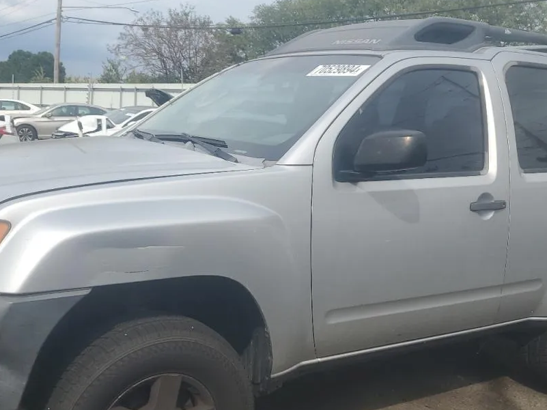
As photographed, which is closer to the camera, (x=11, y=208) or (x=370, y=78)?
(x=11, y=208)

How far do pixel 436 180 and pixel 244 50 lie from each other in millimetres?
51491

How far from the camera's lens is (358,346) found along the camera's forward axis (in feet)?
11.2

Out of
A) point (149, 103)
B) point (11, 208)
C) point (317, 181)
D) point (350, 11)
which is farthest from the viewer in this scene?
point (350, 11)

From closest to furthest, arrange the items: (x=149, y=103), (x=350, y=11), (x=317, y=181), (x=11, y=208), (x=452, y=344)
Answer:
(x=11, y=208), (x=317, y=181), (x=452, y=344), (x=149, y=103), (x=350, y=11)

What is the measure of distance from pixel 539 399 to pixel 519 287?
936mm

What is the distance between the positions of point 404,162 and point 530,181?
108 centimetres

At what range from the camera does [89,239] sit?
2.56 m

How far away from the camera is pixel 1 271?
2460 mm

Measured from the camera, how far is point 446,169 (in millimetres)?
3640

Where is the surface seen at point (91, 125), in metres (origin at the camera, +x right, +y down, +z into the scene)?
(-3.83, -1.66, 16.29)

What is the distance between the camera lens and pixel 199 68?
48.6 meters

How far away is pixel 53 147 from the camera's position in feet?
11.5

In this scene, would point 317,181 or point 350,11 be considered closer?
point 317,181

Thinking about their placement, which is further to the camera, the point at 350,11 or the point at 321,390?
the point at 350,11

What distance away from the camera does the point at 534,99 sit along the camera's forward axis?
13.6 feet

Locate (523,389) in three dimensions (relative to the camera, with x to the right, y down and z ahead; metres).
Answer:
(1.52, 1.13, 4.59)

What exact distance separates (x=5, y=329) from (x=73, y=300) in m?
0.23

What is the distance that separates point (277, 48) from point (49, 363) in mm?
2679

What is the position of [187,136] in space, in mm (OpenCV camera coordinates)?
(-408, -326, 3664)

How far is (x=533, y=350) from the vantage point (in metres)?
4.32

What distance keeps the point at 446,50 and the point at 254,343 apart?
1.86 meters

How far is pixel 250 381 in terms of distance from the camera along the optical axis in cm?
320
